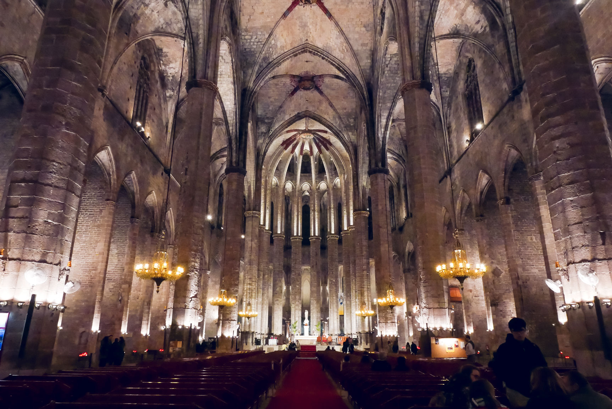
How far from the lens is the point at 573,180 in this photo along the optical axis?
6.69 metres

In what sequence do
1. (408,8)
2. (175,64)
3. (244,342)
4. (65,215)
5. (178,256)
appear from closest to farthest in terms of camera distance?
(65,215) → (178,256) → (408,8) → (175,64) → (244,342)

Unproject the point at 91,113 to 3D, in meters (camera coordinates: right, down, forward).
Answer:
(-4.33, -1.84, 7.81)

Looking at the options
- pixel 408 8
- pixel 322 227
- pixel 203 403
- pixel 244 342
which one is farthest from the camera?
pixel 322 227

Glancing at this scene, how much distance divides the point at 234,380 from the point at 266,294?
28610mm

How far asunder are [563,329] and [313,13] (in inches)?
804

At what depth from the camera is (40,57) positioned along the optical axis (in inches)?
296

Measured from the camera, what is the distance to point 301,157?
3684 cm

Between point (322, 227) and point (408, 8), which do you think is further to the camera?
point (322, 227)

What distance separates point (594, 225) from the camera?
251 inches

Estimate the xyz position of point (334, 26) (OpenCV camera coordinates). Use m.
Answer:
(1.70, -10.80, 23.44)

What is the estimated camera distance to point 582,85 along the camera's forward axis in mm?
7023

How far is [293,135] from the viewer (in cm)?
3447

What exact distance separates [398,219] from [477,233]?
1304 cm

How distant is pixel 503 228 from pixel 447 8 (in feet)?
34.7

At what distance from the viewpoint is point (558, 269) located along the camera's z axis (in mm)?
7039

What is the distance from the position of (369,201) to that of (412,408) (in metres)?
35.6

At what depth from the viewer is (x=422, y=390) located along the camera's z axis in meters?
3.77

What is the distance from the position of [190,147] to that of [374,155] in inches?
510

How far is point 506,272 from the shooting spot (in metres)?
18.8

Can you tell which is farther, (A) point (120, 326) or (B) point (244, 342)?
(B) point (244, 342)

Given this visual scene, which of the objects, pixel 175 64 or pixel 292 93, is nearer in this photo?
pixel 175 64

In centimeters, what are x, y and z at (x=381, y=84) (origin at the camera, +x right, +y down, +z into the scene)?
(440, -703, 2259)
